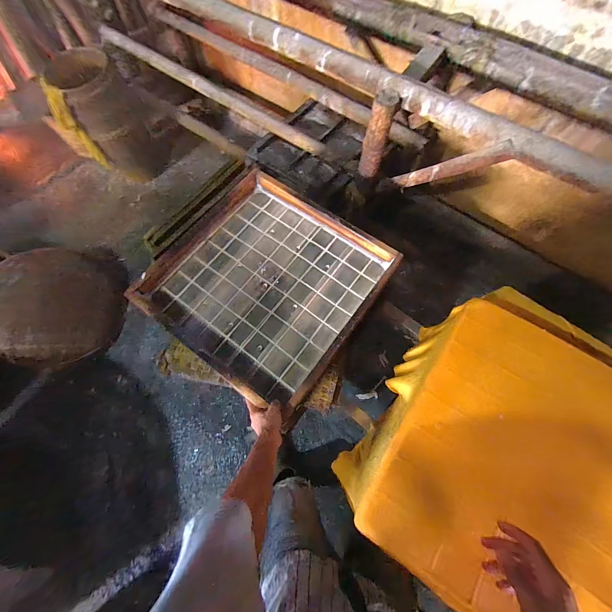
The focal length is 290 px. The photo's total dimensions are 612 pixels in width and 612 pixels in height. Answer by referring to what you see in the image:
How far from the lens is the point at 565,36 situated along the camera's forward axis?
2.723ft

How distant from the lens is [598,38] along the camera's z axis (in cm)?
79.4

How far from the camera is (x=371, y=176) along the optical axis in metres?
1.014

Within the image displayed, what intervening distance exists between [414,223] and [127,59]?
1.960 meters

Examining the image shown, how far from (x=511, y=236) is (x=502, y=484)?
4.133 feet

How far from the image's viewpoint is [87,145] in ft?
5.378

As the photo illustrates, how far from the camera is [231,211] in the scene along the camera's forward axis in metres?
0.976

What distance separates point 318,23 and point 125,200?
152.7cm

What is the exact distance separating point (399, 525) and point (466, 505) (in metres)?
0.118

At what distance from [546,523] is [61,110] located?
2323 mm

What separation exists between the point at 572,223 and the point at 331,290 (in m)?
1.188

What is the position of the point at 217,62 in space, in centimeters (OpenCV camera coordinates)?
(-54.5, -149.1, 176.4)

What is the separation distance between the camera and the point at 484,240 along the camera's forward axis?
1.454 m

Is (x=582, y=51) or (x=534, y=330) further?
(x=582, y=51)

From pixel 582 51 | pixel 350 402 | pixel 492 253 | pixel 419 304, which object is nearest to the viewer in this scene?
pixel 582 51

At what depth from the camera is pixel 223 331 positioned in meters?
0.829

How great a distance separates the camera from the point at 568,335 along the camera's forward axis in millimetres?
642

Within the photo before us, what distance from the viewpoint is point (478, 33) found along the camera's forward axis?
2.879 ft

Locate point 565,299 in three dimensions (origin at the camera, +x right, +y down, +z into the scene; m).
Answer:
(1.308, -0.032, 1.449)

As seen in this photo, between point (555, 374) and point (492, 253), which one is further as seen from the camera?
point (492, 253)

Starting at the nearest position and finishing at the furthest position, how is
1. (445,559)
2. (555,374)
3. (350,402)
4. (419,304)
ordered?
(445,559) → (555,374) → (350,402) → (419,304)

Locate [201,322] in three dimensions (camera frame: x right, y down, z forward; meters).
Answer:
(-0.303, 0.048, 0.830)
